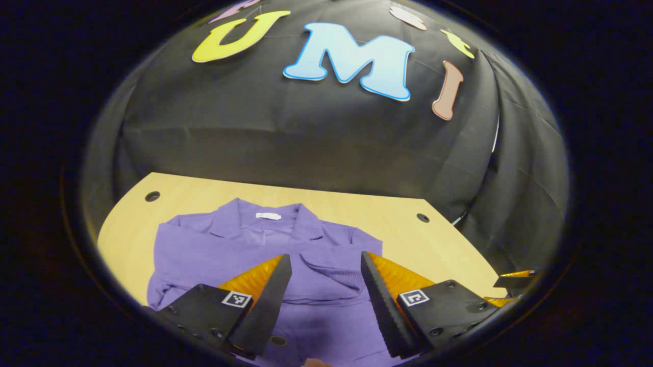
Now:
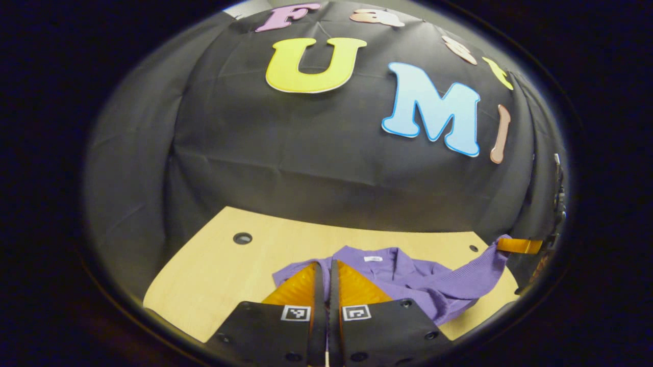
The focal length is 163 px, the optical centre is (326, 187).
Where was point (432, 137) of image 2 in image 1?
[343, 79]
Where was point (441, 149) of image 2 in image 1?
[356, 91]
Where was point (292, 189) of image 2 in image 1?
[200, 146]
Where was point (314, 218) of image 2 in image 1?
[222, 177]
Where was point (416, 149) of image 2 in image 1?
[324, 92]
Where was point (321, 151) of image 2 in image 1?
[223, 104]
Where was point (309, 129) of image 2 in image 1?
[215, 86]
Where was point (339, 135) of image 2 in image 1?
[240, 86]
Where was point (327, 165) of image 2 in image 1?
[228, 116]
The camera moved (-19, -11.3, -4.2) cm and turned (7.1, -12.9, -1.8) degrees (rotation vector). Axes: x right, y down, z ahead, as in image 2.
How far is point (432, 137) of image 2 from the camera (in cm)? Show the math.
In image 1: (343, 79)
Lens distortion: too large to triangulate
Depth by eye: about 40.2 cm
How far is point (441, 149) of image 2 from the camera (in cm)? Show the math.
In image 1: (356, 91)
Lens distortion: too large to triangulate
Depth by eye: about 41.6 cm
